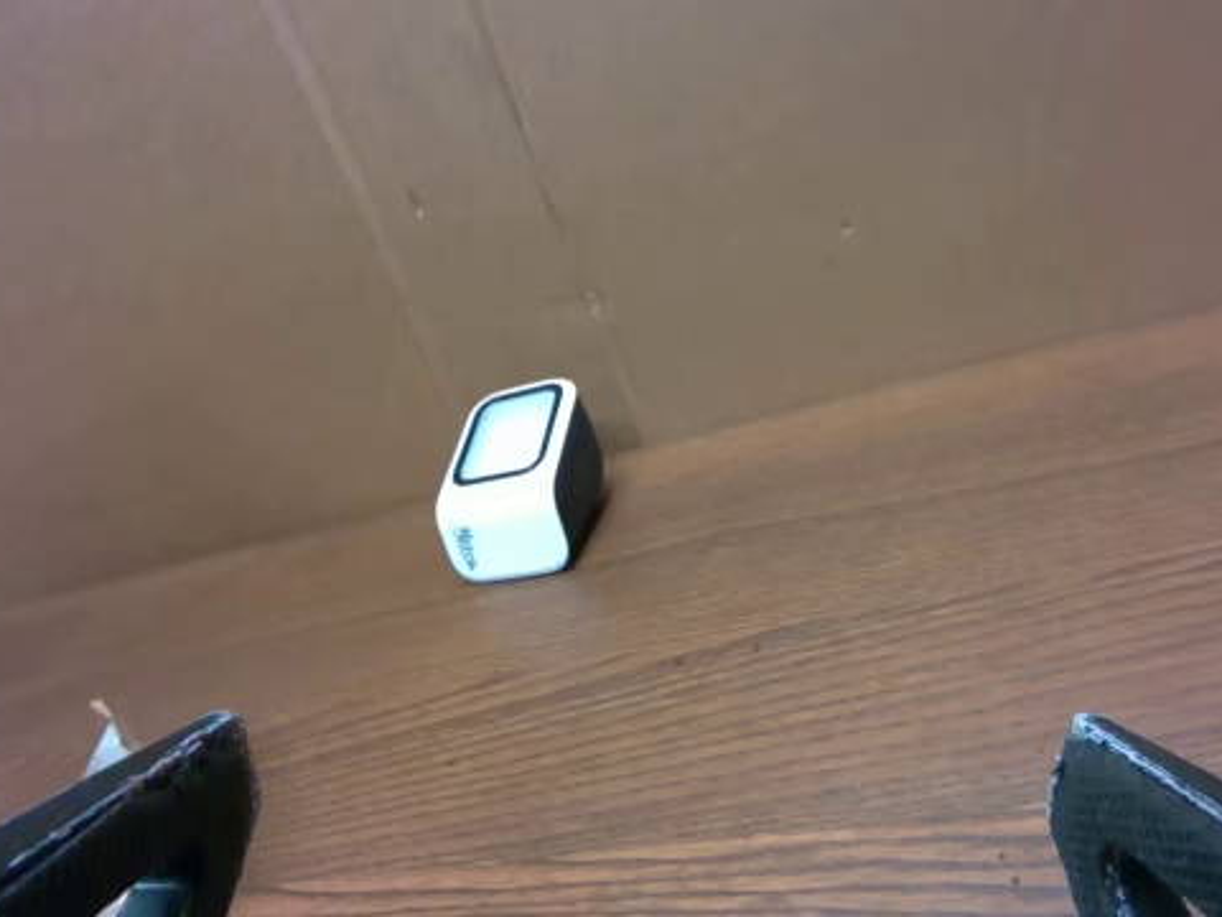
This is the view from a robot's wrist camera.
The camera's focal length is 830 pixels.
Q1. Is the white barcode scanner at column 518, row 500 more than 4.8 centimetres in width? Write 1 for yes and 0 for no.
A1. 1

